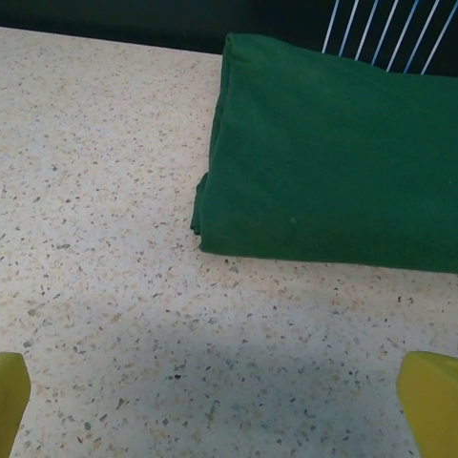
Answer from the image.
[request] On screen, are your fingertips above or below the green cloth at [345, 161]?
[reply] Below
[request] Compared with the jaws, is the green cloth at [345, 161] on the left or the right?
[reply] Right
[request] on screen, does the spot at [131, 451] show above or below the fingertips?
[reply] Below
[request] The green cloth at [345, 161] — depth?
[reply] Approx. 23.1 cm
